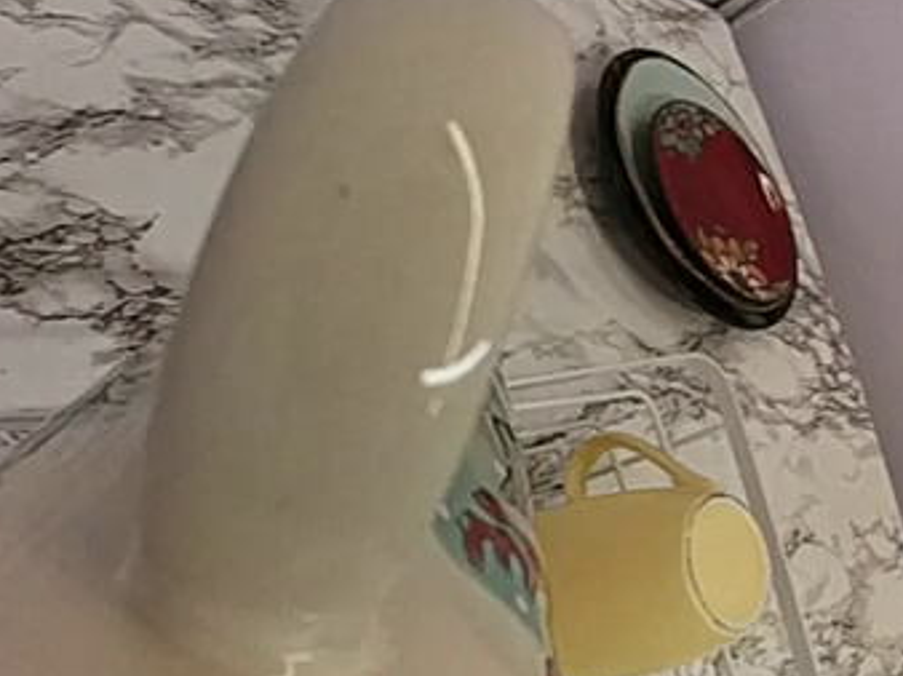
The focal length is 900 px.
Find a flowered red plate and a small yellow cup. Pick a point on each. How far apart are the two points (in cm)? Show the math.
Flowered red plate: pixel (725, 204), depth ≈ 63.7 cm
Small yellow cup: pixel (658, 573), depth ≈ 30.9 cm
Offset in the image plane ≈ 18.0 cm
Depth offset = 63.7 - 30.9 = 32.8 cm
Straight-line distance = sqrt(offset in the image plane^2 + depth offset^2) = sqrt(18.0^2 + 32.8^2) = 37.4 cm
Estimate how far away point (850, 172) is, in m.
0.81
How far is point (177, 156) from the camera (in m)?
0.38
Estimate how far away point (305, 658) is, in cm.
4.9
